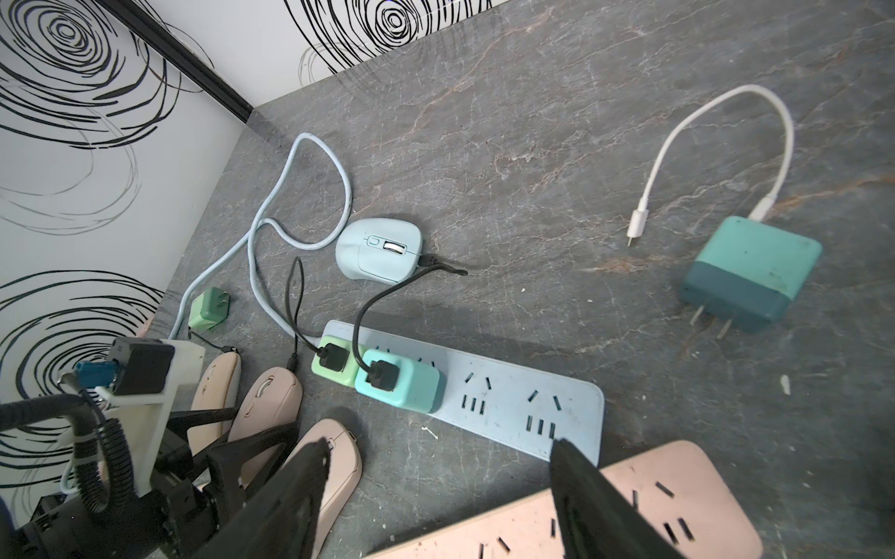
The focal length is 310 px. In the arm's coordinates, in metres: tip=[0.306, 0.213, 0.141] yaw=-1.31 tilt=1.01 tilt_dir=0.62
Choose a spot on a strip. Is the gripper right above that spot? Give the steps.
Strip: at (507, 401)
Spot straight below the gripper: (529, 451)
Gap right in the picture ≈ -0.010 m
Gap up in the picture ≈ 0.024 m
Picture right, in the arm's axes = (cos(yaw), sin(yaw)) = (cos(-1.31), sin(-1.31)) = (0.258, -0.966)
Picture up, in the arm's axes = (-sin(yaw), cos(yaw)) = (0.966, 0.258)
Move = gap right × picture right + gap up × picture up = -0.010 × (0.258, -0.966) + 0.024 × (0.966, 0.258) = (0.021, 0.016) m
Target = tip + move = (0.306, 0.213) + (0.021, 0.016) = (0.327, 0.229) m
Distance to move = √(0.021² + 0.016²) = 0.026 m
Lined up (within 0.02 m)? 0.026 ≥ 0.02, so no
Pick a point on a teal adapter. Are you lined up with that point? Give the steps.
Teal adapter: at (750, 270)
Spot straight below the gripper: (529, 451)
Gap right in the picture ≈ 0.121 m
Gap up in the picture ≈ 0.078 m
Picture right, in the arm's axes = (cos(yaw), sin(yaw)) = (cos(-1.31), sin(-1.31)) = (0.258, -0.966)
Picture up, in the arm's axes = (-sin(yaw), cos(yaw)) = (0.966, 0.258)
Move = gap right × picture right + gap up × picture up = 0.121 × (0.258, -0.966) + 0.078 × (0.966, 0.258) = (0.107, -0.097) m
Target = tip + move = (0.306, 0.213) + (0.107, -0.097) = (0.413, 0.116) m
Distance to move = √(0.107² + (-0.097)²) = 0.144 m
Lined up (within 0.02 m)? 0.144 ≥ 0.02, so no
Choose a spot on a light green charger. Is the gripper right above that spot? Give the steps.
Light green charger: at (340, 376)
Spot straight below the gripper: (529, 451)
Gap right in the picture ≈ -0.103 m
Gap up in the picture ≈ 0.038 m
Picture right, in the arm's axes = (cos(yaw), sin(yaw)) = (cos(-1.31), sin(-1.31)) = (0.258, -0.966)
Picture up, in the arm's axes = (-sin(yaw), cos(yaw)) = (0.966, 0.258)
Move = gap right × picture right + gap up × picture up = -0.103 × (0.258, -0.966) + 0.038 × (0.966, 0.258) = (0.010, 0.109) m
Target = tip + move = (0.306, 0.213) + (0.010, 0.109) = (0.316, 0.322) m
Distance to move = √(0.010² + 0.109²) = 0.109 m
Lined up (within 0.02 m)? 0.109 ≥ 0.02, so no
